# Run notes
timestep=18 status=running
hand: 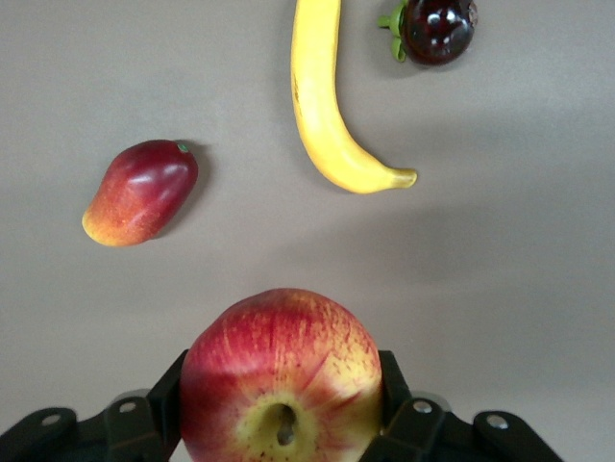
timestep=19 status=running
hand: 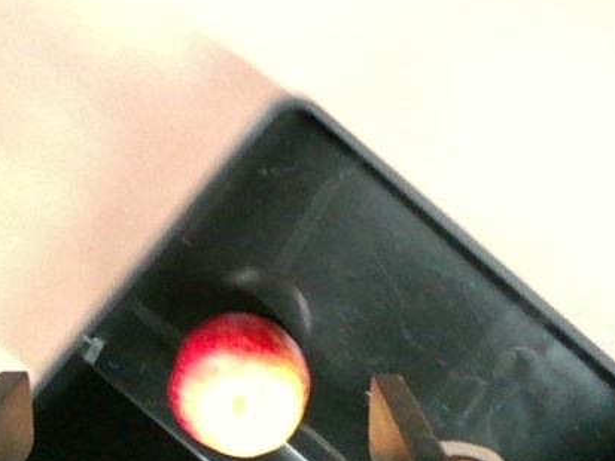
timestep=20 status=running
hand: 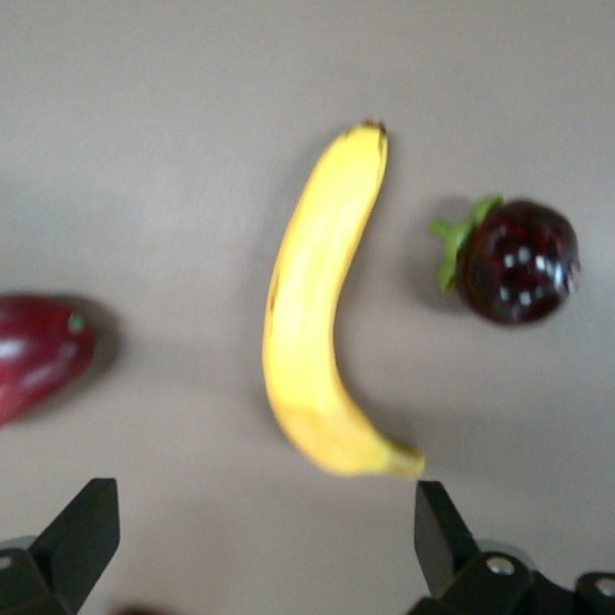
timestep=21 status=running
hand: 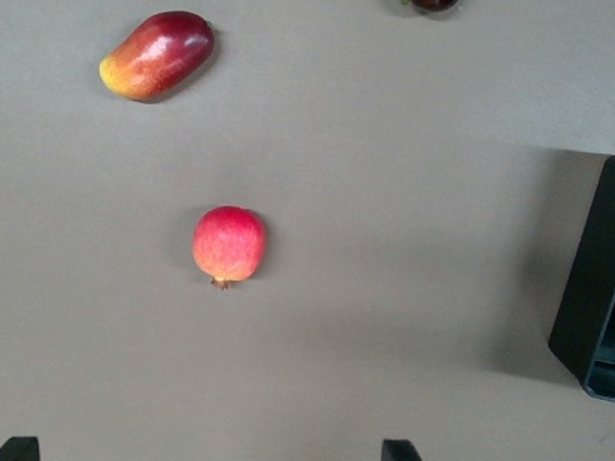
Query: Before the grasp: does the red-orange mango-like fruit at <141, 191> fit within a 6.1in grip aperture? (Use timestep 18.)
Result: yes
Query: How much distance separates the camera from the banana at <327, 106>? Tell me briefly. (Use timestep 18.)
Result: Somewhere near 11.8in.
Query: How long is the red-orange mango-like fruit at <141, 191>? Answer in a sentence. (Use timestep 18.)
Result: I'd put the red-orange mango-like fruit at <141, 191> at 4.5in.
